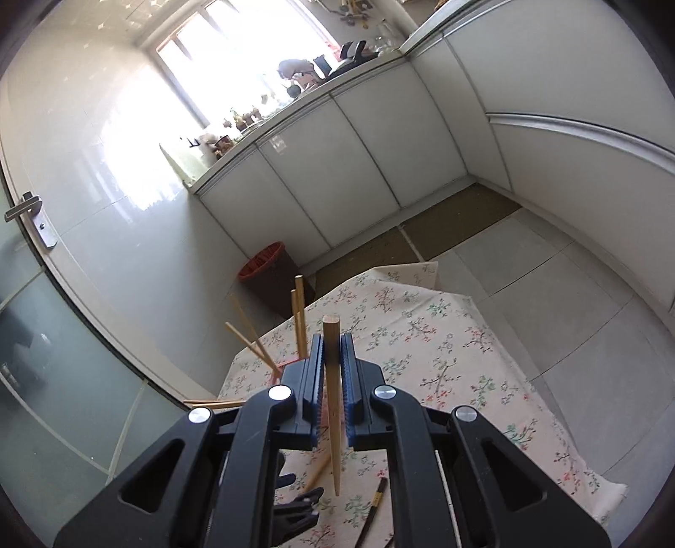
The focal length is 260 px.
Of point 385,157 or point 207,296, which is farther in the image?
point 385,157

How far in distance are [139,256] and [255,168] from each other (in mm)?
646

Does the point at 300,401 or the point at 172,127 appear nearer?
the point at 300,401

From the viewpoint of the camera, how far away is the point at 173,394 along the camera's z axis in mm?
488

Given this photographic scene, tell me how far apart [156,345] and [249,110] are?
1562 millimetres

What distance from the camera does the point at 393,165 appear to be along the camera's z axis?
3.551ft

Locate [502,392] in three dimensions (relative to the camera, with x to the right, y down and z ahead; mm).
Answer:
(204, 137, 243)

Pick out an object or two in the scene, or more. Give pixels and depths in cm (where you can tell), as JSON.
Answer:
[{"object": "red bin", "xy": [264, 263]}, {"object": "wooden stick", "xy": [331, 396]}, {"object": "cabinets", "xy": [359, 168], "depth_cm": 109.3}]

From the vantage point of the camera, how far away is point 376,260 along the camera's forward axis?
115.4 cm

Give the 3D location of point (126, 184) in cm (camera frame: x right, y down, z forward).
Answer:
(-79.3, -36.4, 71.3)

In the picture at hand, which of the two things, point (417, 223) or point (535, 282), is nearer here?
point (535, 282)

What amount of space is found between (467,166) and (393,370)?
111.9 cm

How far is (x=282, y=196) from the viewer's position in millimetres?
1157

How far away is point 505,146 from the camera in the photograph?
0.64 meters

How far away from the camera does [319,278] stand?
1336mm

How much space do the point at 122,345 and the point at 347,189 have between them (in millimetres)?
1059

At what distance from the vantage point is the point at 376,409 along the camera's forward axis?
0.07m

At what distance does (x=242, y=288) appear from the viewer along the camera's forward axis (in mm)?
1161
